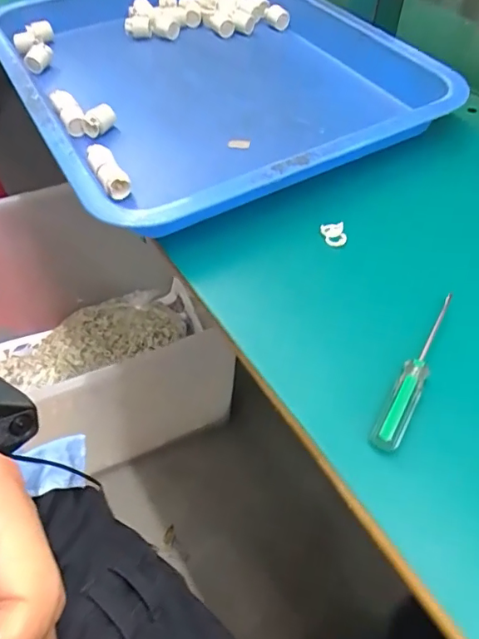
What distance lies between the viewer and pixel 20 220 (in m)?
1.063

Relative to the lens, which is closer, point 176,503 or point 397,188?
point 397,188

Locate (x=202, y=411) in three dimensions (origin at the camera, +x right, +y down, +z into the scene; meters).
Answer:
(-0.071, 0.176, 0.948)

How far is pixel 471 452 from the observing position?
0.578 metres

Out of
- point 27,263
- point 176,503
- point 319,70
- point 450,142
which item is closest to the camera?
point 450,142

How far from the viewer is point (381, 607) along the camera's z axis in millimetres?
806

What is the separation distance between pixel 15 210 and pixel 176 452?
620 millimetres

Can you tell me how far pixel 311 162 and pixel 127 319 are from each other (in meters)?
0.843

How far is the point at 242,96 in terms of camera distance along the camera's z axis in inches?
19.87

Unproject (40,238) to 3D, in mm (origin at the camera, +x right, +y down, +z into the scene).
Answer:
(-439, -179, 1090)

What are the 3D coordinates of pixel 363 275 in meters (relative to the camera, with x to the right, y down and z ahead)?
(0.142, -0.050, 0.565)

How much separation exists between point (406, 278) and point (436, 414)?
16.7cm

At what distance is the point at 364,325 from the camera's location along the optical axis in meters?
0.624

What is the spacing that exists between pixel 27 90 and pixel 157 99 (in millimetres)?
139

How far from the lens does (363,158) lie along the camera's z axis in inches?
16.56

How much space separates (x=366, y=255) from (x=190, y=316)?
74.9cm

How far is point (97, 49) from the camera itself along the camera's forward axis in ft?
1.933

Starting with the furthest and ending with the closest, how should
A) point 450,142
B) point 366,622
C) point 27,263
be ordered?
point 27,263, point 366,622, point 450,142

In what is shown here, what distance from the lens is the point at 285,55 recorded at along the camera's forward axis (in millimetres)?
582

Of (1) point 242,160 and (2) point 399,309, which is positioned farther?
(2) point 399,309

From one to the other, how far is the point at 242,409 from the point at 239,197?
0.754 m

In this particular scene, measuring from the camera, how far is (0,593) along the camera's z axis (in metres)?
0.139

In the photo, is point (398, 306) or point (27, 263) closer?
point (398, 306)
